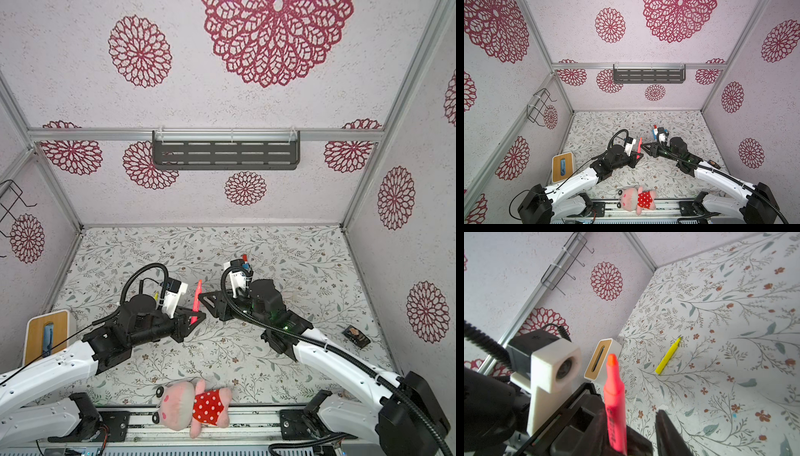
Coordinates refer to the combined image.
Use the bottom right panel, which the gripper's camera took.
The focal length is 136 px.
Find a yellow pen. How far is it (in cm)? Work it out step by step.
Location: (668, 356)
Opposite edges: (656, 373), (680, 337)
Size in pixels = √((680 − 656)² + (373 − 337)²) = 43 px
Actual size ≈ 12.0 cm
Depth = focal length × actual size / size in pixels = 136 × 12.0 / 43 = 38.0 cm
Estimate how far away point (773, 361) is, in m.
0.235
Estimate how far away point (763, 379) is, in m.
0.234
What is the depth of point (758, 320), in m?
0.280
